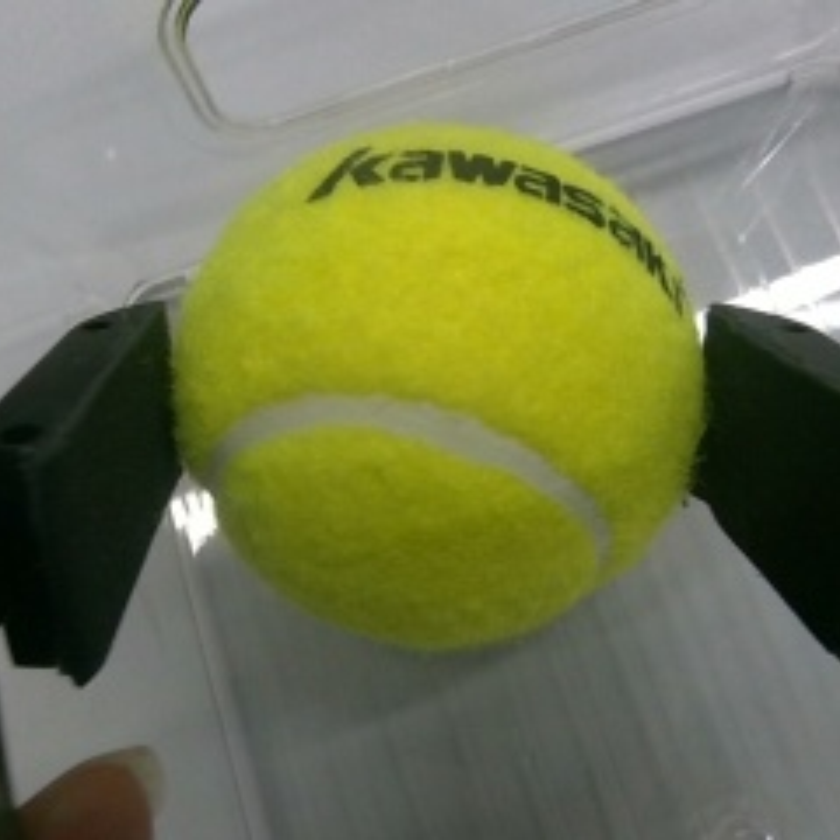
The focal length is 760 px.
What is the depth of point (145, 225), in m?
0.15
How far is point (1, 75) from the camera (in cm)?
16.6
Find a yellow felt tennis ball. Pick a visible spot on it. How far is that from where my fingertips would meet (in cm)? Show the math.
Where the fingertips would meet: pixel (418, 387), depth ~ 10.8 cm
Yellow felt tennis ball: pixel (439, 383), depth ~ 8.1 cm
Ahead = object depth - fingertip depth = 8.1 - 10.8 = -2.7 cm
Right of the fingertips ~ 0.1 cm
Down from the fingertips ~ 0.1 cm
Straight-line distance = sqrt(ahead**2 + right**2 + down**2) = sqrt((-2.7)**2 + 0.1**2 + 0.1**2) = 2.7 cm
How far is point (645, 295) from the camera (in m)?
0.09
